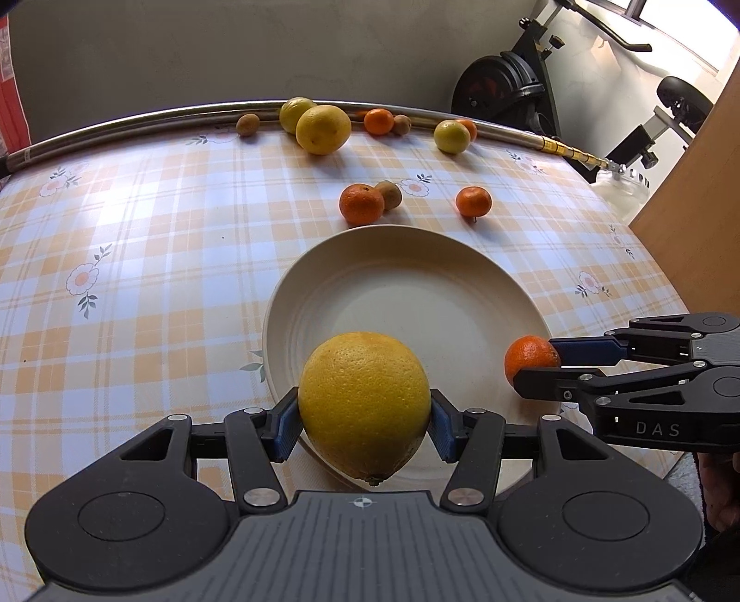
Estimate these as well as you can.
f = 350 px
Width-wise, the large yellow citrus fruit at x=363, y=387 comes in at 48 millimetres.
Taking depth into account, the large yellow citrus fruit at x=363, y=387 and the small brown fruit at x=391, y=193 are 227 millimetres apart.
In this image, the depth of the large yellow citrus fruit at x=363, y=387 is roughly 112 millimetres.
